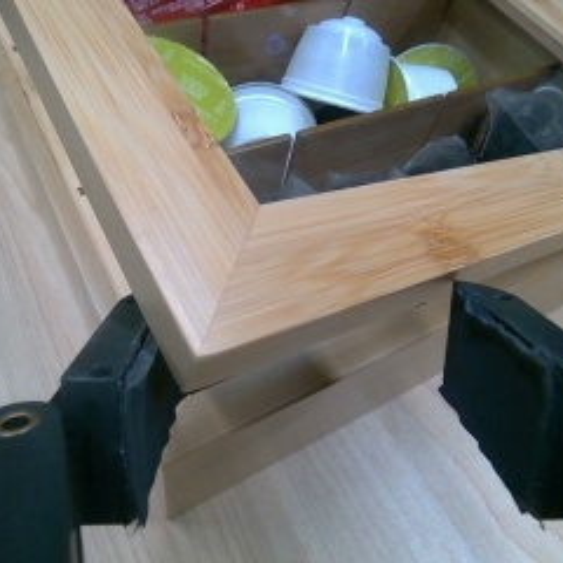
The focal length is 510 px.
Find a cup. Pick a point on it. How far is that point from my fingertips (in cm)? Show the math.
Where the fingertips would meet: at (309, 311), depth ≈ 11.2 cm
Cup: at (336, 69), depth ≈ 20.6 cm
Ahead = object depth - fingertip depth = 20.6 - 11.2 = 9.4 cm
Right of the fingertips ≈ 1.9 cm
Down from the fingertips ≈ -9.2 cm
Distance = √(ahead² + right² + down²) = √(9.4² + 1.9² + (-9.2)²) = 13.3 cm
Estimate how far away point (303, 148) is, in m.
0.174
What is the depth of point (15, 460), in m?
0.056
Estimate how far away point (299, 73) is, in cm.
21.2
